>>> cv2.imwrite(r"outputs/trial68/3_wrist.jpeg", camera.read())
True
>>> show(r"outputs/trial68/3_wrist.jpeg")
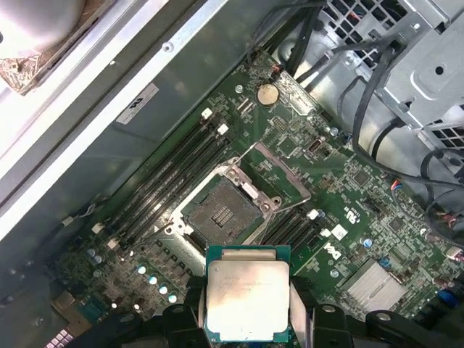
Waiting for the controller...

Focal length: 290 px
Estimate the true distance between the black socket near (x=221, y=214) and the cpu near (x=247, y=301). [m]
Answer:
about 0.136m
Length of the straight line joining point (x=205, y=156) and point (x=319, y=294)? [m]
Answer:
about 0.181m
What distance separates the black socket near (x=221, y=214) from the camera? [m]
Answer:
about 0.281m
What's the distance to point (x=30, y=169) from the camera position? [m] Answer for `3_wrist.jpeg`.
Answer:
about 0.130m
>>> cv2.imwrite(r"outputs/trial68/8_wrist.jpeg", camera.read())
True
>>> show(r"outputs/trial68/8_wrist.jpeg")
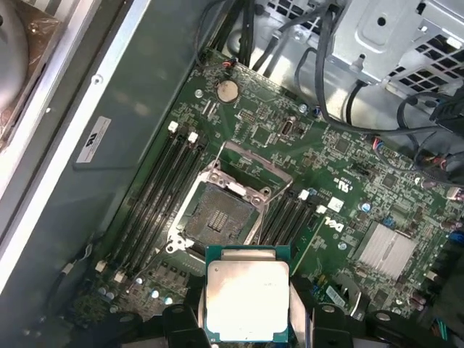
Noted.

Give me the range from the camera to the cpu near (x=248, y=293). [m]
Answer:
about 0.149m
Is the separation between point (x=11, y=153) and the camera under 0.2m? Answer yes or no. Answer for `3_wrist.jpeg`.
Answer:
no
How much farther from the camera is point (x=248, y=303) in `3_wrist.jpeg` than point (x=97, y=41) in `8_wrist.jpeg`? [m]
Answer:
0.024m
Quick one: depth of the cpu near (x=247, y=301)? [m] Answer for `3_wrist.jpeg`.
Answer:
about 0.150m
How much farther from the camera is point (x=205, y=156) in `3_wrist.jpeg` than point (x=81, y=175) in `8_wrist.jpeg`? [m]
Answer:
0.106m
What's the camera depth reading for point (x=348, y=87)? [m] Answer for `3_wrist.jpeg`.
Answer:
about 0.276m
